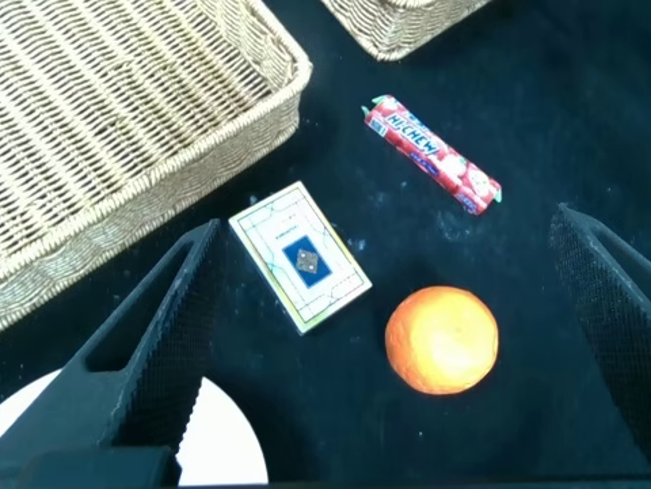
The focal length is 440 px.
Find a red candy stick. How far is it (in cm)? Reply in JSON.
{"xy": [431, 154], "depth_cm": 35.5}
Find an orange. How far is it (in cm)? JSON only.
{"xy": [441, 340], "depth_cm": 26.1}
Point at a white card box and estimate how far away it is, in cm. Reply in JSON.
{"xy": [300, 258], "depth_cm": 30.9}
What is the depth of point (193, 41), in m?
0.354
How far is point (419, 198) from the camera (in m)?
0.361
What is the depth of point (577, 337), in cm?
35.4
